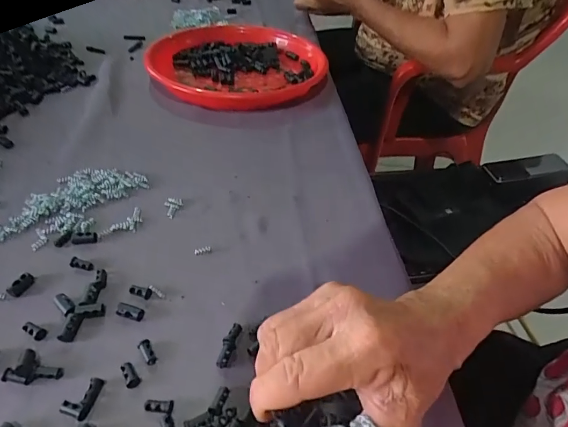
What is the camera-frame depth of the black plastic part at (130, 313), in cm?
29.8
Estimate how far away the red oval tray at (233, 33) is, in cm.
59.2
